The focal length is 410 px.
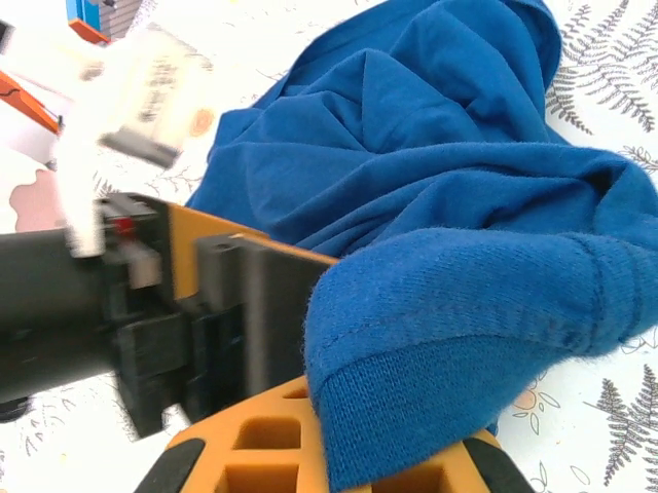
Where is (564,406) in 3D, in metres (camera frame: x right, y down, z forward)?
(0.123, 0.084, 0.210)

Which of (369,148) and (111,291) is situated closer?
(111,291)

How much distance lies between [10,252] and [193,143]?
303mm

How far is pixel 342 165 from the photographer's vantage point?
241mm

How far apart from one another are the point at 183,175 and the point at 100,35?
366mm

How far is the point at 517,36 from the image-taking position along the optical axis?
0.240m

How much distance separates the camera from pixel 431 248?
0.064 metres

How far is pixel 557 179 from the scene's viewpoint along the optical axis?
0.165 m

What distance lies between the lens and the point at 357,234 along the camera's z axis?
0.210m

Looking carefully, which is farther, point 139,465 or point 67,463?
point 67,463

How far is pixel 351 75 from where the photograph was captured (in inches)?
10.48

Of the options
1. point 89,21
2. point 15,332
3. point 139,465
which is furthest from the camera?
point 89,21

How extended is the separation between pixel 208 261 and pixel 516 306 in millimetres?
94

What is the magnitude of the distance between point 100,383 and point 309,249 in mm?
274

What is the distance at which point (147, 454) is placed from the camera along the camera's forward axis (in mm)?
319

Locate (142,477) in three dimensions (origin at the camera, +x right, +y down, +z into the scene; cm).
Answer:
(-14.7, 18.2, 31.4)

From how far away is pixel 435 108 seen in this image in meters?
0.233

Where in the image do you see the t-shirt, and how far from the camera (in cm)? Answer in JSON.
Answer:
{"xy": [452, 339], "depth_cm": 6.0}
